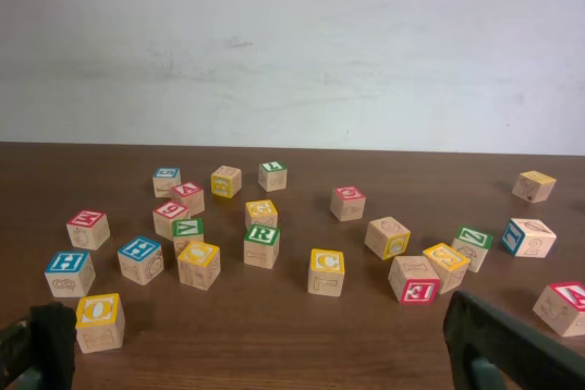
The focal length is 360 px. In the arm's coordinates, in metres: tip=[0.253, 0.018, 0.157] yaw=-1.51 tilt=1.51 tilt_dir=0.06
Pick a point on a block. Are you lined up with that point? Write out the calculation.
Block: at (567, 303)
Where the gripper would land, going straight down: below the image
Offset right in the image ≈ 0.261 m
Offset up in the image ≈ 0.137 m
Image right, in the arm's axes = (cos(yaw), sin(yaw)) = (cos(-1.51), sin(-1.51)) = (0.061, -0.998)
Image up, in the arm's axes = (-sin(yaw), cos(yaw)) = (0.998, 0.061)
Move = offset right · image right + offset up · image up = 0.261 · (0.061, -0.998) + 0.137 · (0.998, 0.061) = (0.153, -0.252) m
New position = tip + move = (0.253, 0.018) + (0.153, -0.252) = (0.406, -0.234) m
Length of the move = √(0.153² + (-0.252)²) = 0.295 m
Lined up (within 0.02 m)? 0.295 ≥ 0.02, so no
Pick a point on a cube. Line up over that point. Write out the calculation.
Cube: at (70, 273)
Where the gripper would land, going straight down: below the image
Offset right in the image ≈ -0.153 m
Offset up in the image ≈ 0.166 m
Image right, in the arm's axes = (cos(yaw), sin(yaw)) = (cos(-1.51), sin(-1.51)) = (0.061, -0.998)
Image up, in the arm's axes = (-sin(yaw), cos(yaw)) = (0.998, 0.061)
Move = offset right · image right + offset up · image up = -0.153 · (0.061, -0.998) + 0.166 · (0.998, 0.061) = (0.156, 0.163) m
New position = tip + move = (0.253, 0.018) + (0.156, 0.163) = (0.409, 0.181) m
Length of the move = √(0.156² + 0.163²) = 0.226 m
Lined up before the move (within 0.02 m)? 0.226 ≥ 0.02, so no
